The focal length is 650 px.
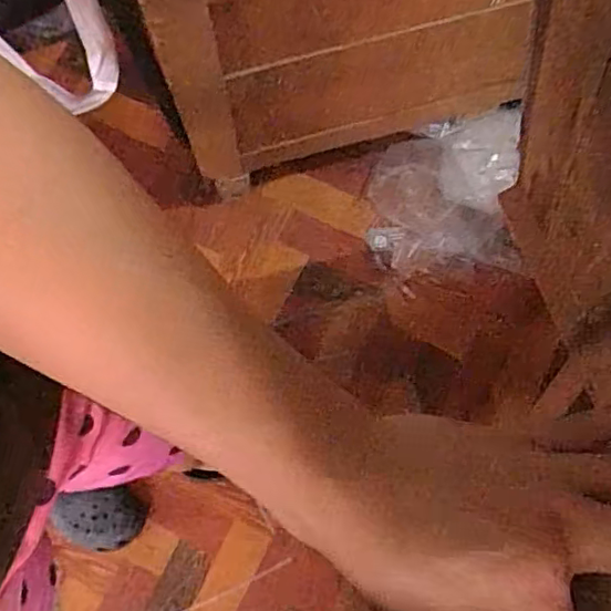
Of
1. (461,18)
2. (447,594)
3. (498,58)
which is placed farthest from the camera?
(498,58)

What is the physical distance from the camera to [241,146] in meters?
1.068

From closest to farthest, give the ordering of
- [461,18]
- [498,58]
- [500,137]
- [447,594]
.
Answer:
[447,594]
[461,18]
[498,58]
[500,137]

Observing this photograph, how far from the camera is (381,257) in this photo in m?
1.207

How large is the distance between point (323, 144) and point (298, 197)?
0.124 m

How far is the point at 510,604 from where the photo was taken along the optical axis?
224 millimetres

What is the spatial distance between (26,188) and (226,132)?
0.826 m

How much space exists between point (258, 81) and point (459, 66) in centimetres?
34.3

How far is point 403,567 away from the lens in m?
0.232

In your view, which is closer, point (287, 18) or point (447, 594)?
point (447, 594)

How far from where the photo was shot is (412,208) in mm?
1192

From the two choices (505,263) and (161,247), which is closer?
(161,247)

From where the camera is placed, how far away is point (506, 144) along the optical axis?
1.165 metres

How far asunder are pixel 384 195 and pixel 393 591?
102.5 cm

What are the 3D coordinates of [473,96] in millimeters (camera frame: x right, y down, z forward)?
(294, -366, 1142)

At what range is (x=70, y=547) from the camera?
3.501 feet

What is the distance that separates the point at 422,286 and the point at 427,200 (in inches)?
6.17

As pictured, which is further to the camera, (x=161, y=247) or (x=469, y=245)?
(x=469, y=245)

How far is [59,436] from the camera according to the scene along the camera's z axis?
46.4 cm

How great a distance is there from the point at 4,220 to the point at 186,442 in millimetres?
102

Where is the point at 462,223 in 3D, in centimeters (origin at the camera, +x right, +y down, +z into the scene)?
(28.7, -15.1, 119.6)

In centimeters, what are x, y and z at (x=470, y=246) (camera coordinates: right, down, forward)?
(30.3, -10.8, 119.3)

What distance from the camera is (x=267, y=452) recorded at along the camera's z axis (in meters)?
0.237
